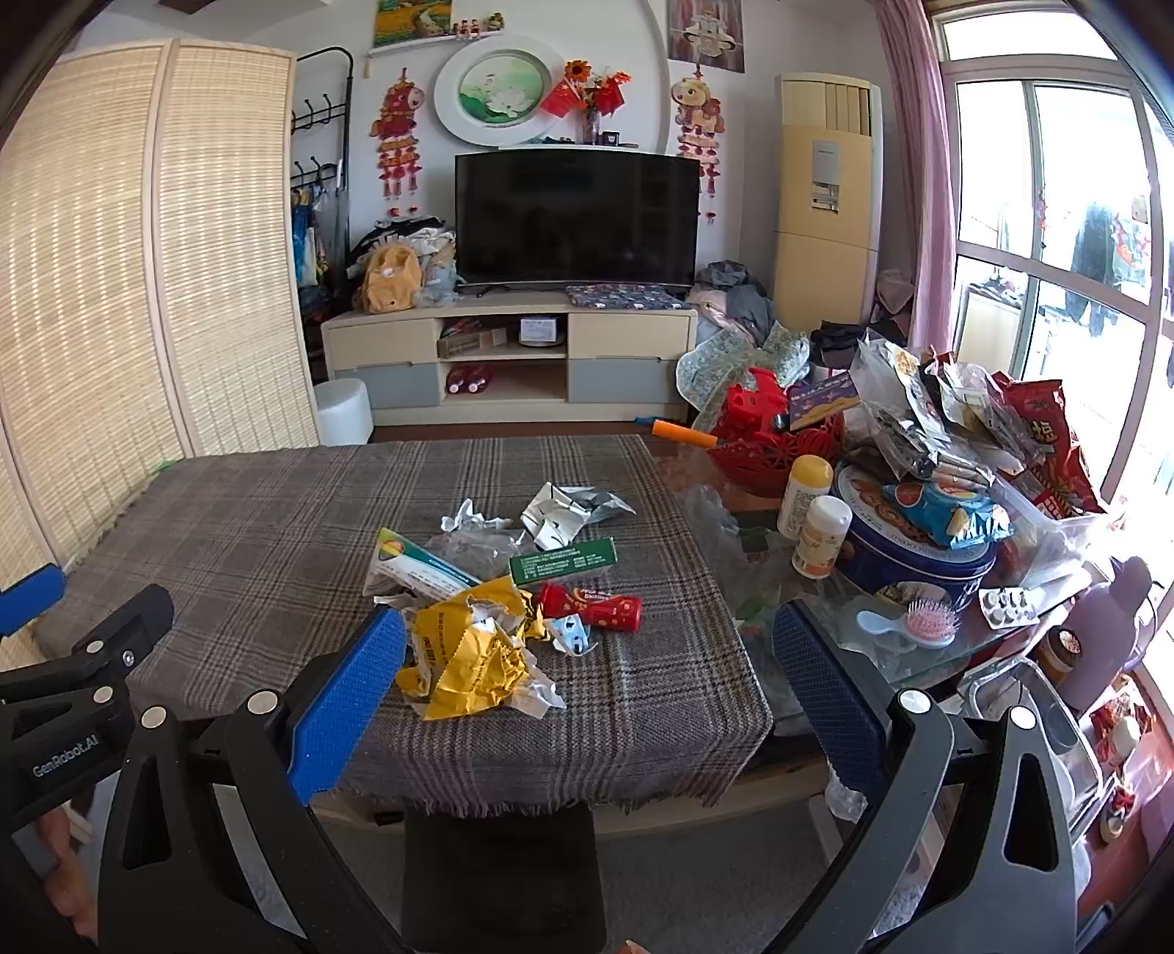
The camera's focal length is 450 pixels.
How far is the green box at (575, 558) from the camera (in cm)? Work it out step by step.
Physical size ≈ 9.7 cm
Edge pixels: (509, 573), (616, 550)
Size in the image = √((616 - 509)² + (573 - 550)²) = 109 px
Distance = focal length · physical size / size in the image = 450 · 9.7 / 109 = 40.0 cm
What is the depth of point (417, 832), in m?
0.326
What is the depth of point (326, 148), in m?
1.466
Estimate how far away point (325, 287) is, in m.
1.745
